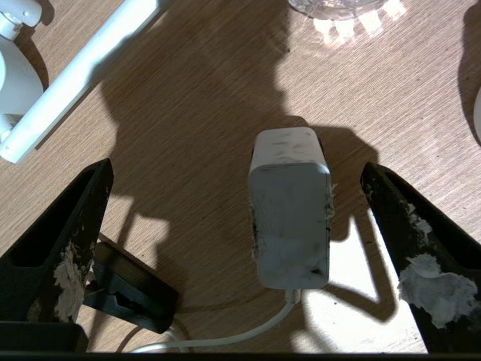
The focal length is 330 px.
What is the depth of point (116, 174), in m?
0.184
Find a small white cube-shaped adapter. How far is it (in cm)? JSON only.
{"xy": [289, 177], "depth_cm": 11.0}
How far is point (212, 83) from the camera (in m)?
0.168
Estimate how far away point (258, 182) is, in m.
0.112
